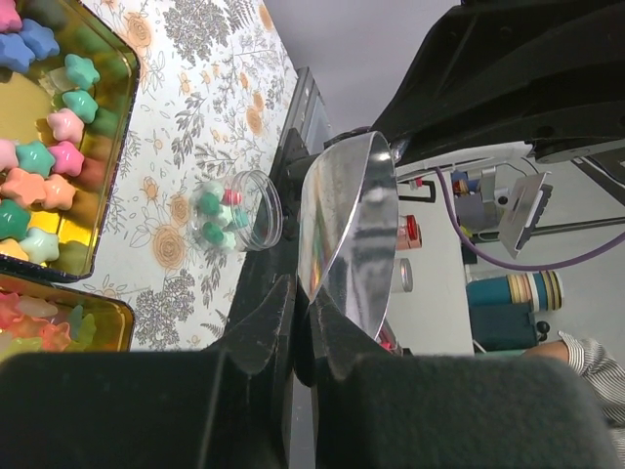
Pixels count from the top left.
**Question:** Estimate the camera's range to the point at (519, 28). (in meters) Format: JSON
**Answer:** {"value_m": 0.179}

**Question:** Could you check which is nearer to the camera, the point at (88, 449) or the point at (226, 109)? Format: JSON
**Answer:** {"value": "point at (88, 449)"}

**Question:** Give me the range from the camera to the point at (443, 412). (in meters) Format: JSON
**Answer:** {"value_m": 0.030}

**Question:** Depth-wise, which is further back, the point at (523, 41) or the point at (336, 38)? Format: JSON
**Answer:** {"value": "point at (336, 38)"}

**Question:** Checking: how far is the point at (185, 59) from my camera right now (meters)? Format: JSON
**Answer:** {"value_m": 0.414}

**Question:** In the actual world, the point at (443, 412) is how far from the point at (88, 449) (meters)? Format: JSON
**Answer:** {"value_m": 0.027}

